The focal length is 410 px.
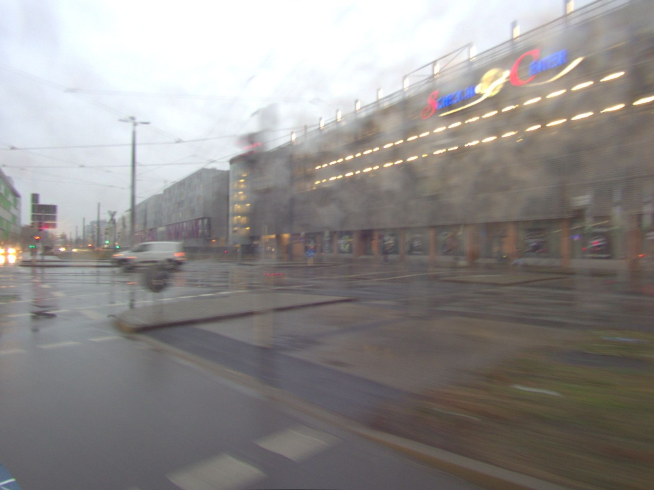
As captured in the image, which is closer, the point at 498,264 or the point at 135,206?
the point at 135,206

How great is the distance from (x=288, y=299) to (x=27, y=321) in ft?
18.6

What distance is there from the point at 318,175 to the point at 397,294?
63.9 metres

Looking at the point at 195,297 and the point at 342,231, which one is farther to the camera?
the point at 342,231

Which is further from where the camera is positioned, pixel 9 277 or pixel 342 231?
pixel 342 231

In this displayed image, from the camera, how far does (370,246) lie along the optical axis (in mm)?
66750

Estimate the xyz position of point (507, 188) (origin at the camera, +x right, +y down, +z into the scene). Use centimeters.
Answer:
(1915, -586, 4500)

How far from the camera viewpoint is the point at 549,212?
4136 cm

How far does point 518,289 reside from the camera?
16080 mm

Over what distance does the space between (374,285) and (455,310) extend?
7.13m

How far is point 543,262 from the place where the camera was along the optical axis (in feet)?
139

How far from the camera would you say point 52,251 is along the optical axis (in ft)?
225

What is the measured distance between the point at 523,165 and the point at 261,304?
135 feet

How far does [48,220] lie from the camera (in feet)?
118

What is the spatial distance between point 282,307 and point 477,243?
44.7 meters

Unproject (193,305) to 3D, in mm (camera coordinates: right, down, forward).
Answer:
(-3147, 1377, 9406)

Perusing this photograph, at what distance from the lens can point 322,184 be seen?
73.2m

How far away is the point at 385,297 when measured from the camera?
12415 millimetres

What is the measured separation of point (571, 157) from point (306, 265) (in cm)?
2678

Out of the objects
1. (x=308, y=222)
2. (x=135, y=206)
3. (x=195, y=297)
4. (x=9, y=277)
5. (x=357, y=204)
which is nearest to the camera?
(x=195, y=297)

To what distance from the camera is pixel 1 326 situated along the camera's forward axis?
7.51 meters

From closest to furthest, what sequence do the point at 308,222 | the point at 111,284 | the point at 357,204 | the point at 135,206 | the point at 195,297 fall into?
the point at 195,297
the point at 111,284
the point at 135,206
the point at 357,204
the point at 308,222

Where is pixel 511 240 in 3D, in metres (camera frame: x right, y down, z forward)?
(19.49, -0.50, 44.95)
